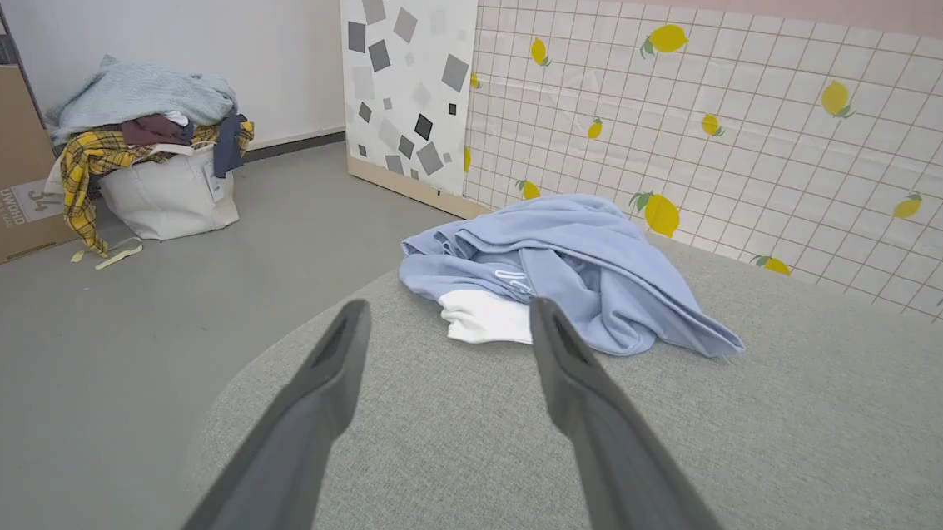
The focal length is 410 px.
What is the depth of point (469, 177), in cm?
125.6
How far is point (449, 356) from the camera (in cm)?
31.0
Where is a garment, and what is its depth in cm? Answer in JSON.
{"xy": [149, 130], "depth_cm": 96.6}
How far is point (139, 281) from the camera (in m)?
1.00
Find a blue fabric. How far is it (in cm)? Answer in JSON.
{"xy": [556, 249], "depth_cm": 32.4}
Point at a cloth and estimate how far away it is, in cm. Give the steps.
Pixel: (131, 91)
Endpoints: (65, 102), (226, 81)
Apparent size = √((226 − 65)² + (102 − 81)²) = 162 px
Actual size ≈ 40.6 cm
Distance from the camera = focal length × actual size ÷ apparent size = 410 × 40.6 ÷ 162 = 102.8 cm
